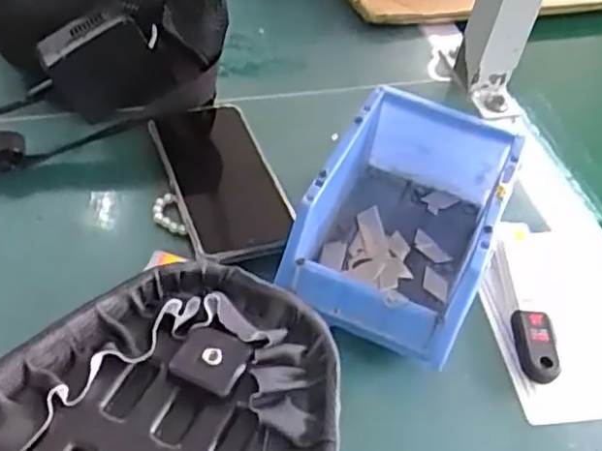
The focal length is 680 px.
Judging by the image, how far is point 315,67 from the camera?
2.351 feet

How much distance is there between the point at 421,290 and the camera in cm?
48.9

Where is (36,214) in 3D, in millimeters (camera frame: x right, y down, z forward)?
(-200, -8, 511)

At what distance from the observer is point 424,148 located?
0.551 meters

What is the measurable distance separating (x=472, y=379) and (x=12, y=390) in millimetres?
283

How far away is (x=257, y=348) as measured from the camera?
353mm

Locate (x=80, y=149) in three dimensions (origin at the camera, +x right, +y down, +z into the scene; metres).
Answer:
(-0.176, -0.061, 0.543)

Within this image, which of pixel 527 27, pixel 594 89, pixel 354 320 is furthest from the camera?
pixel 594 89

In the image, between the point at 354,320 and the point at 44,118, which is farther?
the point at 44,118

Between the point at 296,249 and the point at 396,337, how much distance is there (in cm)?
8.8

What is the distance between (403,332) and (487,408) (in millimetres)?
76

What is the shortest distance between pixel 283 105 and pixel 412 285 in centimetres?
22.9

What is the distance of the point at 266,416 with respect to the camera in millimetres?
326

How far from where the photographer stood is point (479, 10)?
63.8cm

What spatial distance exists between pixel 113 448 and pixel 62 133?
34.6 centimetres

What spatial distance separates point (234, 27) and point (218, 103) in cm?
12.5

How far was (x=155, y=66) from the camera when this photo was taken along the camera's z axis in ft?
1.902

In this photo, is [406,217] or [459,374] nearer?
[459,374]

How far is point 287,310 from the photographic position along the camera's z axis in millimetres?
374

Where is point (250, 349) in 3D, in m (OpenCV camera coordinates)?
(-0.026, 0.065, 0.355)

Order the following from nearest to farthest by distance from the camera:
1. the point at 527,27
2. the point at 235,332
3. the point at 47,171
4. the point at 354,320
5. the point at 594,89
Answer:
the point at 235,332 < the point at 354,320 < the point at 47,171 < the point at 527,27 < the point at 594,89

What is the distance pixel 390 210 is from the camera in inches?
21.46

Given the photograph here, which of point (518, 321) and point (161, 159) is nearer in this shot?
point (518, 321)
